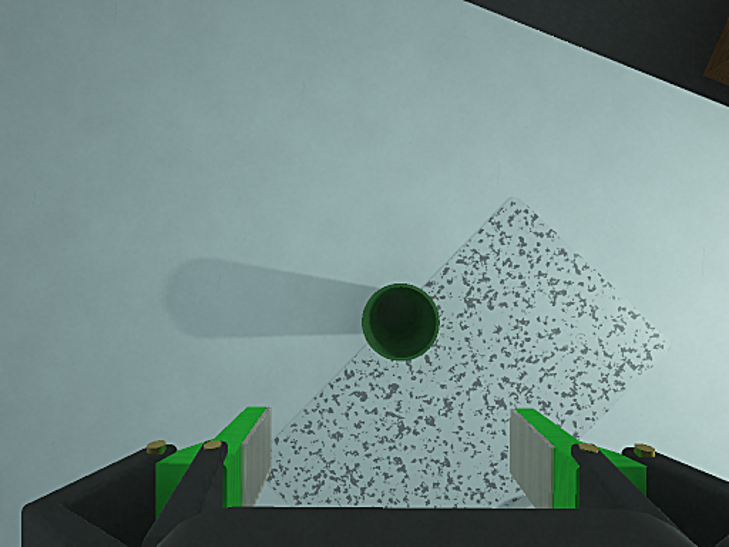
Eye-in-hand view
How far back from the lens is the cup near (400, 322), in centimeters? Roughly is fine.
Close to 41 centimeters.

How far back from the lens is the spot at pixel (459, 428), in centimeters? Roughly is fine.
Close to 41 centimeters.

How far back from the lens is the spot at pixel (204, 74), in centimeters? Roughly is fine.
Close to 43 centimeters.

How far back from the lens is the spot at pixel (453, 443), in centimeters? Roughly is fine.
Close to 41 centimeters.

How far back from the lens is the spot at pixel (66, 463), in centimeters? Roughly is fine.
Close to 43 centimeters.

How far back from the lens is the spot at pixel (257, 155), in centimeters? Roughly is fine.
Close to 42 centimeters.

